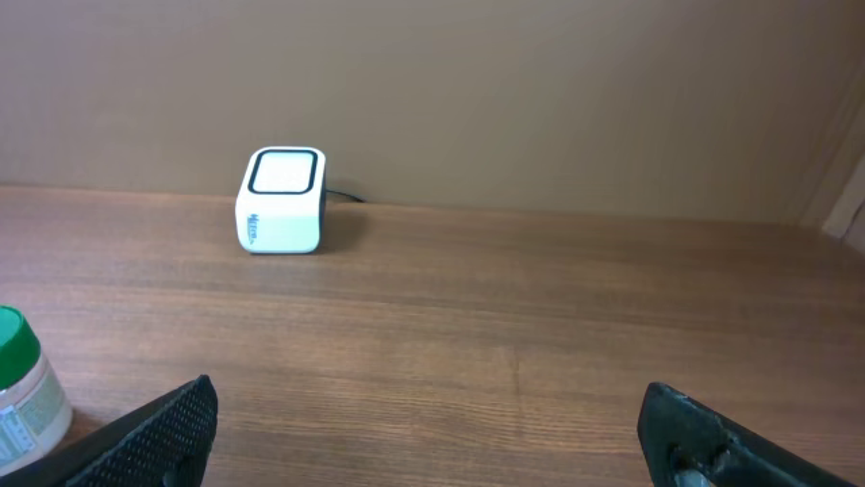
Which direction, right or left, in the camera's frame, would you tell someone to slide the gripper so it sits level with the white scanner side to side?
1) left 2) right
1)
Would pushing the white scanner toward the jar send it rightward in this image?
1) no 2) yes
1)
